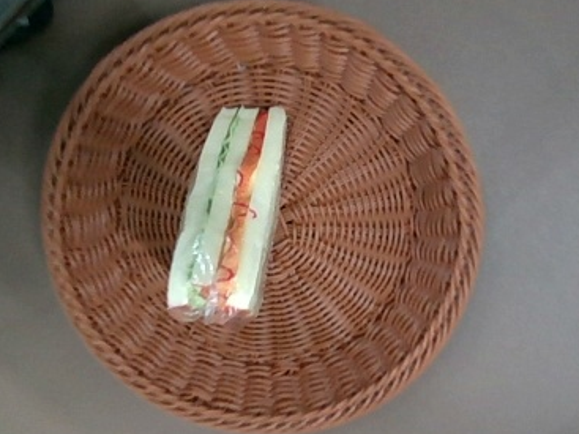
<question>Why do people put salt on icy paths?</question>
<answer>Salt lowers the freezing point of water, which helps the ice melt.</answer>
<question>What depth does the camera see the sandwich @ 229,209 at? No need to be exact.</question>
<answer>370 millimetres</answer>
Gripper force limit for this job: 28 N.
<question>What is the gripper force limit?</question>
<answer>The gripper force limit is 28 N.</answer>
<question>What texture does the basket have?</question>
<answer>A woven, wicker-like texture.</answer>
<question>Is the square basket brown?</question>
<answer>It's brown, but round.</answer>
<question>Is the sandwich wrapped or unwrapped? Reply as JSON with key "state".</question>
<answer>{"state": "wrapped"}</answer>
